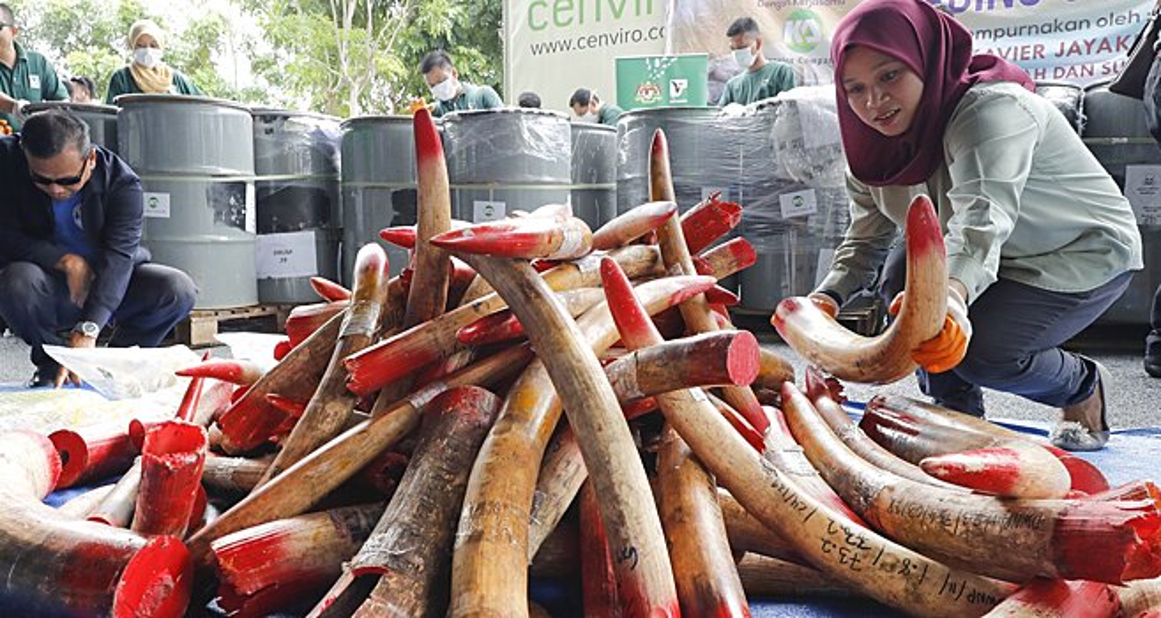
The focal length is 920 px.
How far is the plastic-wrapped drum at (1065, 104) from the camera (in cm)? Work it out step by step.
Opposite edges: (1037, 82), (1083, 129)
Real span ≈ 33.3 cm
Span in the image = sqrt((1083 - 1037)^2 + (129 - 82)^2) = 66 px
Depth = focal length * real span / span in the image = 920 * 33.3 / 66 = 464.2 cm
